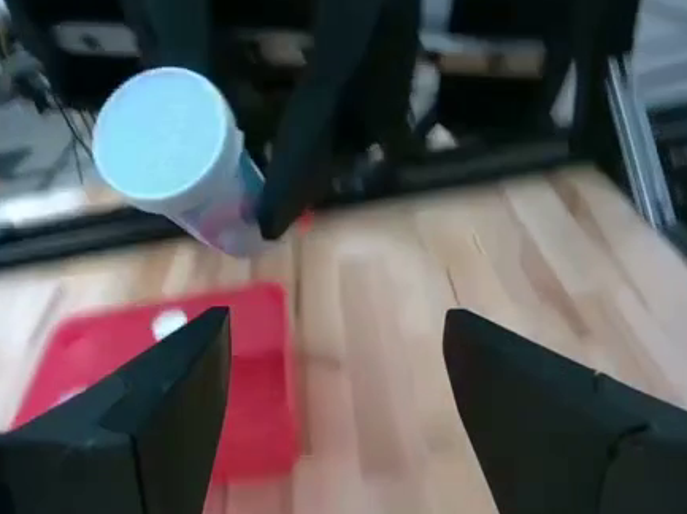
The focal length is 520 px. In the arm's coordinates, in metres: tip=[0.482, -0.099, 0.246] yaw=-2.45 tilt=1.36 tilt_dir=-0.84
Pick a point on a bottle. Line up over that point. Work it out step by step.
Bottle: at (172, 151)
Going straight down, the gripper lands: below the picture
Gap right in the picture ≈ -0.024 m
Gap up in the picture ≈ 0.003 m
Picture right, in the arm's axes = (cos(yaw), sin(yaw)) = (cos(-2.45), sin(-2.45)) = (-0.770, -0.638)
Picture up, in the arm's axes = (-sin(yaw), cos(yaw)) = (0.638, -0.770)
Move = gap right * picture right + gap up * picture up = -0.024 * (-0.770, -0.638) + 0.003 * (0.638, -0.770) = (0.020, 0.013) m
Goal = tip + move = (0.482, -0.099) + (0.020, 0.013) = (0.502, -0.086) m
Length of the move = sqrt(0.020^2 + 0.013^2) = 0.024 m
Already lined up (within 0.02 m)? 0.024 >= 0.02, so no
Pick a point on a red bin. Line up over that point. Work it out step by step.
Red bin: at (254, 386)
Going straight down, the gripper lands: below the picture
Gap right in the picture ≈ -0.080 m
Gap up in the picture ≈ 0.184 m
Picture right, in the arm's axes = (cos(yaw), sin(yaw)) = (cos(-2.45), sin(-2.45)) = (-0.770, -0.638)
Picture up, in the arm's axes = (-sin(yaw), cos(yaw)) = (0.638, -0.770)
Move = gap right * picture right + gap up * picture up = -0.080 * (-0.770, -0.638) + 0.184 * (0.638, -0.770) = (0.179, -0.091) m
Goal = tip + move = (0.482, -0.099) + (0.179, -0.091) = (0.661, -0.190) m
Length of the move = sqrt(0.179^2 + (-0.091)^2) = 0.201 m
Already lined up (within 0.02 m)? 0.201 >= 0.02, so no
